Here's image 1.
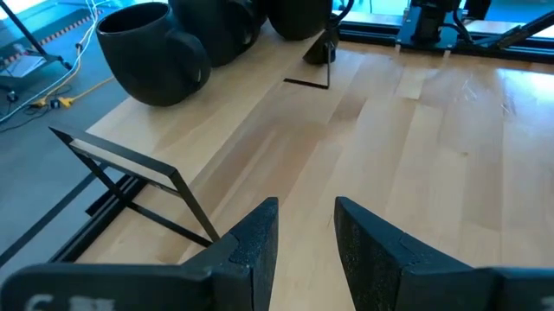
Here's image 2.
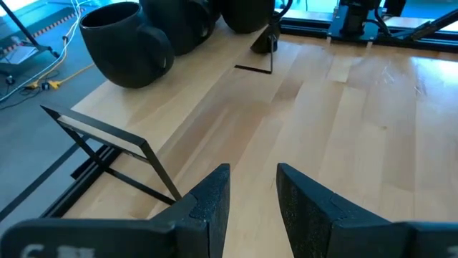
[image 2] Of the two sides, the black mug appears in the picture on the left.
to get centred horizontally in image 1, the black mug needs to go right.
